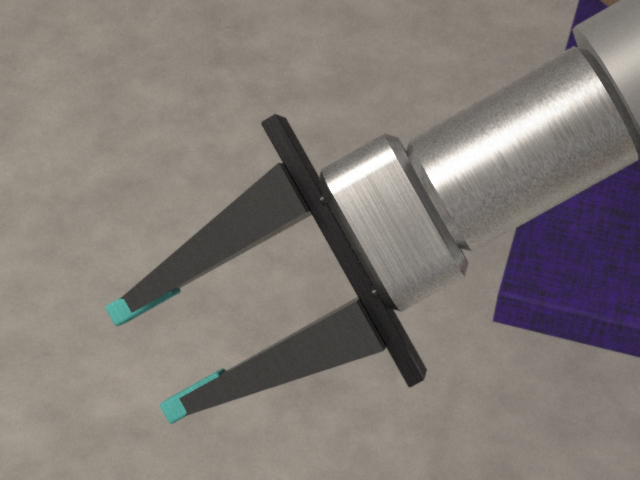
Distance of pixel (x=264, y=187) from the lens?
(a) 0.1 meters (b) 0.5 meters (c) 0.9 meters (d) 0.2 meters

b

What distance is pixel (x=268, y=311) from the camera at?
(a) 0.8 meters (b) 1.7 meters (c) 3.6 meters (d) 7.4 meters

b

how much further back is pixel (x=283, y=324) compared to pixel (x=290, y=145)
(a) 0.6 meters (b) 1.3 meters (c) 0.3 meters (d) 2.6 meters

b

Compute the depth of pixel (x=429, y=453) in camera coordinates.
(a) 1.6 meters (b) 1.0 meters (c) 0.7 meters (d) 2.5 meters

a

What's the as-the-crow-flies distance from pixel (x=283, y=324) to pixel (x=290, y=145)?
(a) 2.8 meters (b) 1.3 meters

b

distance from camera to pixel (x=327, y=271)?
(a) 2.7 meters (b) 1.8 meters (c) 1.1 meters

b

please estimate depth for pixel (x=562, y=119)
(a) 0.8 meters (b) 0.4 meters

b

